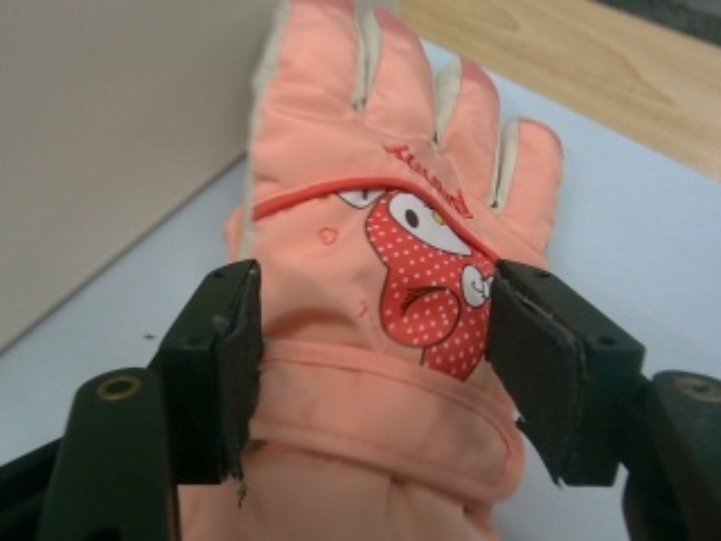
<question>need distance the surface at 661,316 to the surface at 390,510</question>
<answer>~11.4 centimeters</answer>
<question>How far does the surface at 357,300 lie from the point of view of this shot?</question>
<answer>~11.1 centimeters</answer>
<question>distance from camera to the surface at 32,228?</question>
<answer>~14.7 centimeters</answer>
